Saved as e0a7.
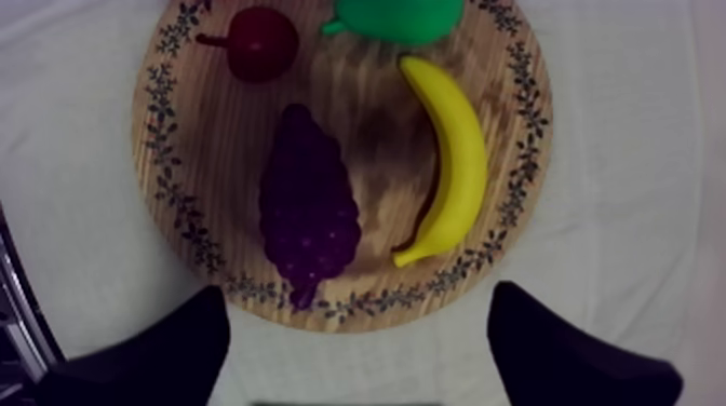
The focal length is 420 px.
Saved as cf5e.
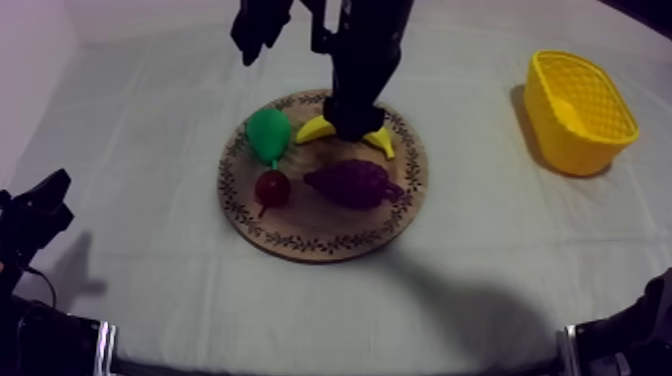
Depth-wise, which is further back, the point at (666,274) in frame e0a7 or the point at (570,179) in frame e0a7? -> The point at (666,274) in frame e0a7
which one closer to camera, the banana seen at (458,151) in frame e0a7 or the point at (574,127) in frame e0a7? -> The banana seen at (458,151) in frame e0a7
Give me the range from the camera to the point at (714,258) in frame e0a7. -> 403 mm
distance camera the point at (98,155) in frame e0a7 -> 246 mm
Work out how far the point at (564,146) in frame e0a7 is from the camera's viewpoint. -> 314 mm
